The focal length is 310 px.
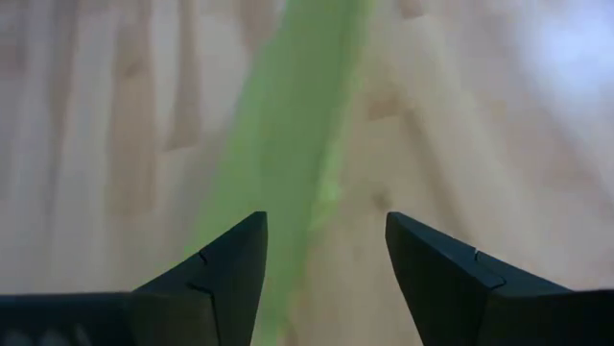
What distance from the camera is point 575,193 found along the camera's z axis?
0.212 m

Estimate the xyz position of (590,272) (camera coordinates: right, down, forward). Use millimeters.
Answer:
(179, 62, 193)

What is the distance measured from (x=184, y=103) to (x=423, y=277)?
26.1cm

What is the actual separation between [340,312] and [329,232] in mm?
53

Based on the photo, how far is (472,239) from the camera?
0.209 metres

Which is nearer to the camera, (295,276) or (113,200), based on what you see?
(295,276)

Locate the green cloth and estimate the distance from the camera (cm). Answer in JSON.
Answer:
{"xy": [289, 144], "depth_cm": 25.1}

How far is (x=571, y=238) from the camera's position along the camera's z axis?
7.94 inches

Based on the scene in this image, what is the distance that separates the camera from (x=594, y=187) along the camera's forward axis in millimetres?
212

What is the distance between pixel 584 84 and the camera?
0.243m

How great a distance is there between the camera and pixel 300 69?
281mm

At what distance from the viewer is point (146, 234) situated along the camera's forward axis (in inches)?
9.33

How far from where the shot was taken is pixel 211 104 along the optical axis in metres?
0.278

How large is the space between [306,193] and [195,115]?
0.412 ft

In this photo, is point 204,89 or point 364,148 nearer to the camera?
point 364,148

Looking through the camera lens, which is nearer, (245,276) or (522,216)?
(245,276)

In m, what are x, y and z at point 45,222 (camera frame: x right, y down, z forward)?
(-0.211, 0.040, 0.251)

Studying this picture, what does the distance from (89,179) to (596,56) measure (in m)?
0.432
